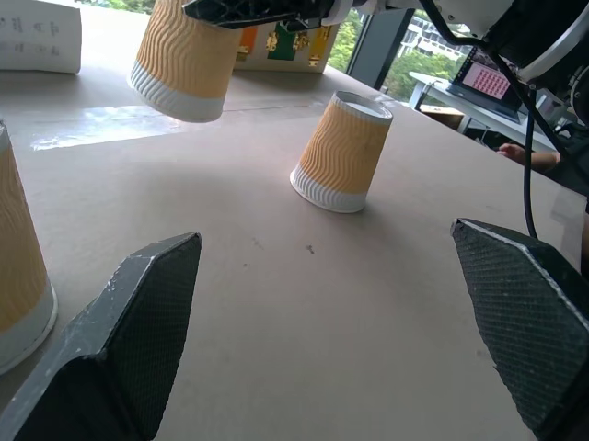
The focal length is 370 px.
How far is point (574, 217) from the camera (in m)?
0.498
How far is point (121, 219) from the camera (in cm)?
21.5
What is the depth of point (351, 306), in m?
0.221
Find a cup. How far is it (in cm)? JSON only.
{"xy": [332, 175], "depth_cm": 29.5}
